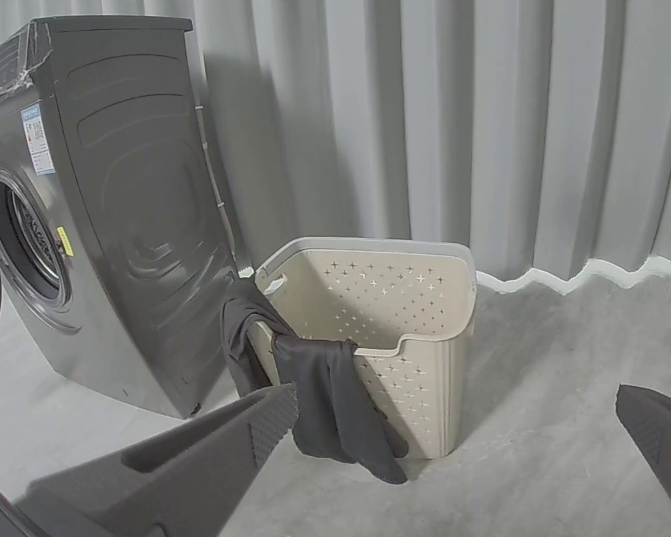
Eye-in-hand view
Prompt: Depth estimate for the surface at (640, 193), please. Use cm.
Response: 72.8 centimeters

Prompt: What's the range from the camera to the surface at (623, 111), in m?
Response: 0.655 meters

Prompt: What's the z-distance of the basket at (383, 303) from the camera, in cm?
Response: 75.6 centimeters

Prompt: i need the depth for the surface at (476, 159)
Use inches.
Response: 34.4 inches

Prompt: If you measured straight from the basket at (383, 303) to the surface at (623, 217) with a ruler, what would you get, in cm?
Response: 78.9 centimeters

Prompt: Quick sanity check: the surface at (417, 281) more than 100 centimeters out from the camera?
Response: no

